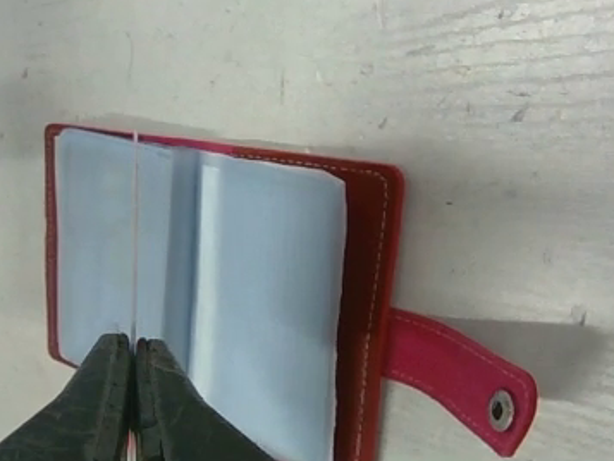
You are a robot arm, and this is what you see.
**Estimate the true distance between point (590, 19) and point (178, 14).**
0.130 meters.

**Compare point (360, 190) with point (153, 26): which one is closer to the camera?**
Point (360, 190).

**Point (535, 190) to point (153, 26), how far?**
0.141 meters.

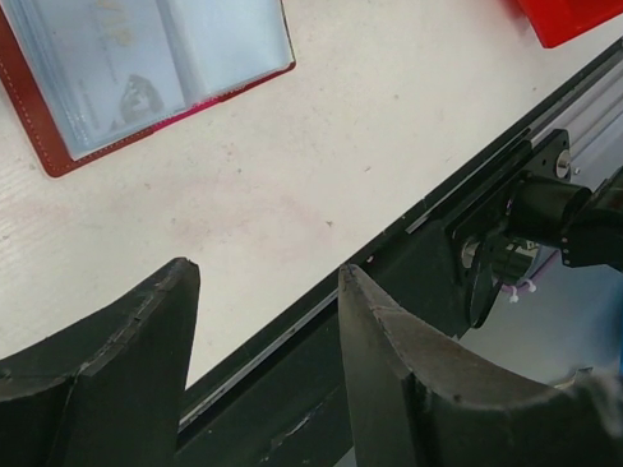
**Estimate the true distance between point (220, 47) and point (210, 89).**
0.023 meters.

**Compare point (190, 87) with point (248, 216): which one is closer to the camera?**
Point (190, 87).

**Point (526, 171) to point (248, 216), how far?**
0.316 meters.

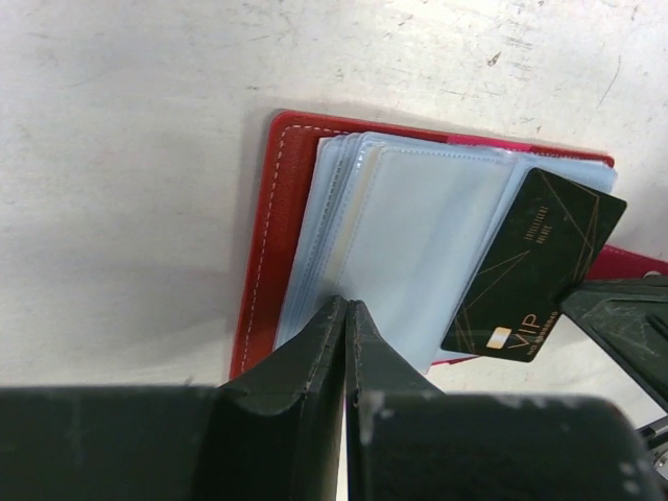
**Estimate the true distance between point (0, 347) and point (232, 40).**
0.098 meters.

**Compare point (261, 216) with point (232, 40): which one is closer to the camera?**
Point (232, 40).

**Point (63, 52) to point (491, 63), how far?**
0.118 meters.

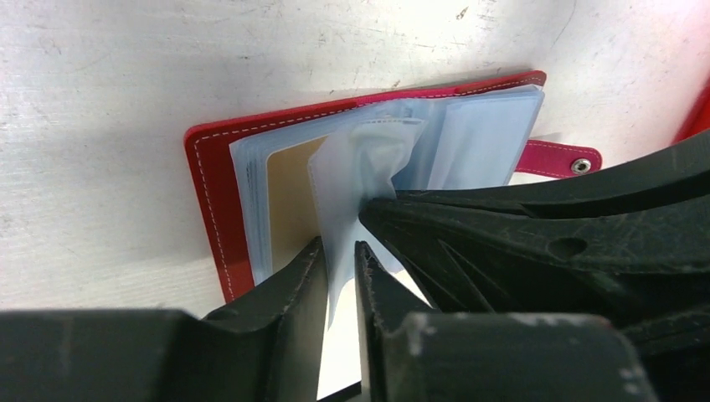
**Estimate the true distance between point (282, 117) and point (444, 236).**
0.069 meters.

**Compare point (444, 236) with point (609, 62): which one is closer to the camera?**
Point (444, 236).

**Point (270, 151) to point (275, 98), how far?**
0.017 meters.

